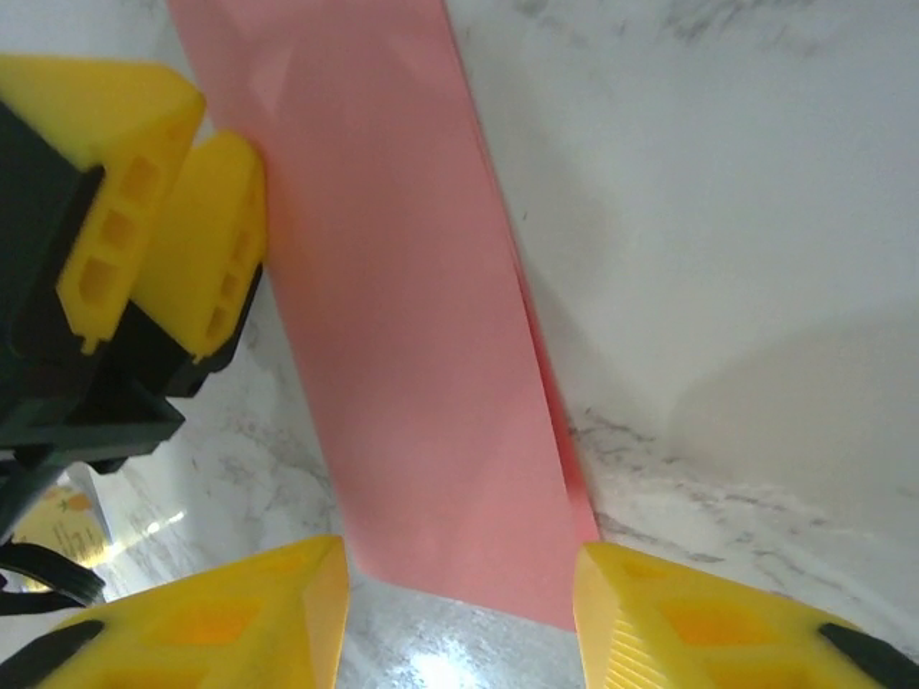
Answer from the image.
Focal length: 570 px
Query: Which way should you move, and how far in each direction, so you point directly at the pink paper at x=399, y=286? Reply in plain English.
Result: The in-plane displacement between the gripper axis and the pink paper amounts to 1.7 centimetres left and 2.5 centimetres up.
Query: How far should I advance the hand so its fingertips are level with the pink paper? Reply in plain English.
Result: Along where the gripper points, the separation between its tips and the pink paper is 7.0 centimetres.
